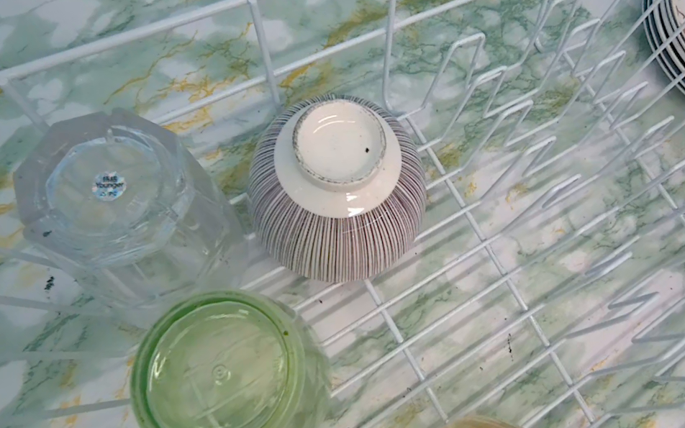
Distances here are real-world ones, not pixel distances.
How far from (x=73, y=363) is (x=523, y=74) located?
14.46 inches

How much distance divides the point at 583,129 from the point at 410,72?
14.7cm

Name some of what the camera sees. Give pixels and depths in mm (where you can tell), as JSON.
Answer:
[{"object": "green tumbler", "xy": [226, 379], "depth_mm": 193}, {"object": "striped bowl", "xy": [336, 185], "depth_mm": 255}, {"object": "clear tumbler", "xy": [109, 192]}]

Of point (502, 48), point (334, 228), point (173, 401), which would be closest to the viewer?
point (173, 401)

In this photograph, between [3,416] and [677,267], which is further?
[677,267]

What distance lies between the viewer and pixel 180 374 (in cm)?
19.3

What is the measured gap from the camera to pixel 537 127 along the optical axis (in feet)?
1.216

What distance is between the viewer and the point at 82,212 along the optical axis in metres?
0.218

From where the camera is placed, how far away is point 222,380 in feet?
0.632

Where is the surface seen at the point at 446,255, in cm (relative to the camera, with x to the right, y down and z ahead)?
(7.6, 2.7, 33.2)

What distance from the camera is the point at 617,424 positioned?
0.293 metres

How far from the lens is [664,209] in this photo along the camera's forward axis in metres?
0.349

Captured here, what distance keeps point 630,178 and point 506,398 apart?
195mm

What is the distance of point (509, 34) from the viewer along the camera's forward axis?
15.82 inches

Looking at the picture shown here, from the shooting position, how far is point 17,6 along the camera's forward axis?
1.273 ft

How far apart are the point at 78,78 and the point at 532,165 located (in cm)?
32.6

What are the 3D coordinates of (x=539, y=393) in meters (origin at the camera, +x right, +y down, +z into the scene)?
(0.132, 0.112, 0.299)

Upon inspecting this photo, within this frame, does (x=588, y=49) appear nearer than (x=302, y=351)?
No
